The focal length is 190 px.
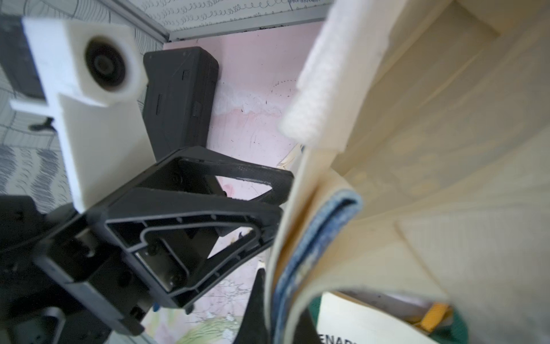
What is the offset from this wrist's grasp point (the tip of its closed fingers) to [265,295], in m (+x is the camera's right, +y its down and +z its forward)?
(-0.003, -0.009, -0.027)

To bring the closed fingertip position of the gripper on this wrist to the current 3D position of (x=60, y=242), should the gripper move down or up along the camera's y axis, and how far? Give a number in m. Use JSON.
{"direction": "up", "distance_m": 0.020}

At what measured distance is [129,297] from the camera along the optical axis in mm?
103

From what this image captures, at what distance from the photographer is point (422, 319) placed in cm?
24.7

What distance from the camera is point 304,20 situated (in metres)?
0.36

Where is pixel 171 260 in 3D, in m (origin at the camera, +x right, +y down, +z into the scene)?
(-0.055, 0.047, 0.105)

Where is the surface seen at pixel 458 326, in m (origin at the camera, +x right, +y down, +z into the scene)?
(0.213, 0.169, 0.221)

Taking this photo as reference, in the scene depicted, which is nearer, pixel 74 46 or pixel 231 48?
pixel 74 46

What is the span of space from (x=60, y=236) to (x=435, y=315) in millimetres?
362

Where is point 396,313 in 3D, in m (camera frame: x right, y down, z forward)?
(0.174, 0.190, 0.270)

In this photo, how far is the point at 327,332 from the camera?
28.1cm

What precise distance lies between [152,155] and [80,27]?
71 millimetres

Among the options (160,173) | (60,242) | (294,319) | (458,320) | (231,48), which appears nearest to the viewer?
(294,319)

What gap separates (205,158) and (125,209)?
5.4cm

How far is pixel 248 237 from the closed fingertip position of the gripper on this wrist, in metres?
0.02

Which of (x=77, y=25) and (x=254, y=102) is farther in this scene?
(x=254, y=102)

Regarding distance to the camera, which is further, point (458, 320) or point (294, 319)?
point (458, 320)

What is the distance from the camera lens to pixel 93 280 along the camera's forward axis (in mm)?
90

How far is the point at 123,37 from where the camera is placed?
0.311 feet

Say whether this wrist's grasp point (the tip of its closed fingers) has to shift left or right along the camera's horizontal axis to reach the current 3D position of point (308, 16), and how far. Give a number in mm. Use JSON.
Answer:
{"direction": "right", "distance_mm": 66}

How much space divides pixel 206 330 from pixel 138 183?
0.44m

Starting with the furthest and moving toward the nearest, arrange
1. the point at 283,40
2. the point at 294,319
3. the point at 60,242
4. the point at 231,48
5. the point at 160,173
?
the point at 231,48, the point at 283,40, the point at 160,173, the point at 60,242, the point at 294,319

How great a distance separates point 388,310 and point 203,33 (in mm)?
629

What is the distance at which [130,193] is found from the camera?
9.7 cm

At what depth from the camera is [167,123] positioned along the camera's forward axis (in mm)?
399

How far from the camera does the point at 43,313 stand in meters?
0.10
